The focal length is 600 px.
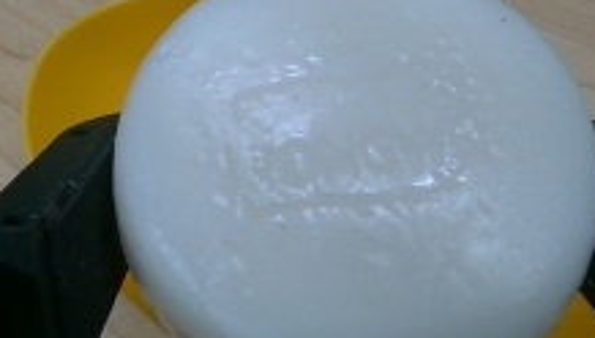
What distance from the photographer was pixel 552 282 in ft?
0.227

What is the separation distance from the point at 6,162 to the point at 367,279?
0.146 m

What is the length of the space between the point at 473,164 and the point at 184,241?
0.117ft

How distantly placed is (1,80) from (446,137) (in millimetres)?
165

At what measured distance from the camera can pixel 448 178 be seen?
7.1cm

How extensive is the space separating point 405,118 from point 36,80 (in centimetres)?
8.6

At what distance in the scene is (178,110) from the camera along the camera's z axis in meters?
0.075

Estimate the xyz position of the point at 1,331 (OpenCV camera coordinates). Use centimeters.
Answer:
(-3.4, 1.8, 6.8)

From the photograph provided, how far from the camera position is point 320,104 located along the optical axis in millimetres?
73

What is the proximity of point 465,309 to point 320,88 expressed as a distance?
0.031m

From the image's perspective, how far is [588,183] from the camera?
0.245 ft

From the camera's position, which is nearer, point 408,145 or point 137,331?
point 408,145

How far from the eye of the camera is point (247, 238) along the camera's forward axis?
6.9cm

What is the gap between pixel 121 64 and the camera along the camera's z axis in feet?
0.438

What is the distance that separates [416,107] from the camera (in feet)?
0.240

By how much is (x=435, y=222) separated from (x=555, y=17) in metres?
0.147

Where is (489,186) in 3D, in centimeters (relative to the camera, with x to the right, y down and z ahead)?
(2.3, 0.2, 7.1)

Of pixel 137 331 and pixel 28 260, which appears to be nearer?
pixel 28 260

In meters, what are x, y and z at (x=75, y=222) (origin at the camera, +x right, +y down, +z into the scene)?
(-0.027, 0.006, 0.072)

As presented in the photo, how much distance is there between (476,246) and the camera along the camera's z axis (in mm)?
68
